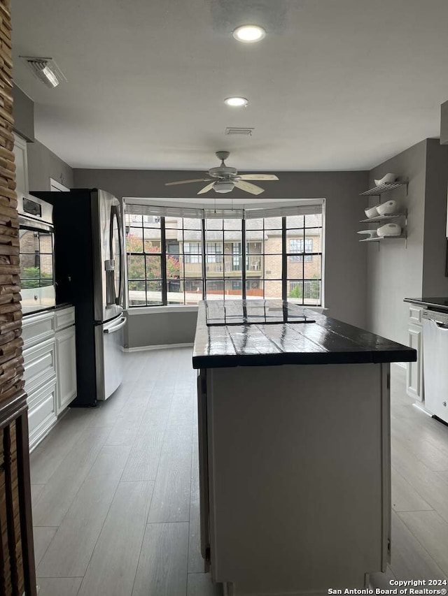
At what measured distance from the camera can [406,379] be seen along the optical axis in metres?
4.29

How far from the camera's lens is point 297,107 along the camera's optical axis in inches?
137

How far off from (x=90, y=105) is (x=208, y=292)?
360cm

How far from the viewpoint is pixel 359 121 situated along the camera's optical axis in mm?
3811

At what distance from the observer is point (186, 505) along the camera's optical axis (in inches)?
82.5

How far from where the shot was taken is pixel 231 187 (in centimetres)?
425

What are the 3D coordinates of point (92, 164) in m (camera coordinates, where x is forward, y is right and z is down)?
(5.42, -1.75, -1.78)

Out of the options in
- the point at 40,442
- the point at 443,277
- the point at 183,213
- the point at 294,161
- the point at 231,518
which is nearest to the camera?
the point at 231,518

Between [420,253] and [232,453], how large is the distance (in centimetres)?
382

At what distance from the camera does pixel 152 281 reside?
6207 mm

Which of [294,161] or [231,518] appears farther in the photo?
[294,161]

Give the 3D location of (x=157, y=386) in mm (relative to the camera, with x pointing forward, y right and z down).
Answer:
(4227, -686, 914)

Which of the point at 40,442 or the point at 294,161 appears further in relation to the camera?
the point at 294,161

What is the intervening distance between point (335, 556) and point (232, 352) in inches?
33.7

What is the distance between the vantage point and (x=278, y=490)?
1.49 metres

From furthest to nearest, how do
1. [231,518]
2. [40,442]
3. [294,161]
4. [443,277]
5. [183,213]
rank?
1. [183,213]
2. [294,161]
3. [443,277]
4. [40,442]
5. [231,518]

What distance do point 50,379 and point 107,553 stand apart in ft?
5.00

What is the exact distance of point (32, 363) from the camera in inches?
103

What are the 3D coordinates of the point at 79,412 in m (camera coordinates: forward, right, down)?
(3.51, -1.24, 0.99)

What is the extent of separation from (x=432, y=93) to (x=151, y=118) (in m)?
2.34

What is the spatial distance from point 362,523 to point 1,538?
120 cm

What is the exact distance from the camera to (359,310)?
6000 millimetres

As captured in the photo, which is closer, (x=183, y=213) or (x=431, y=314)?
(x=431, y=314)
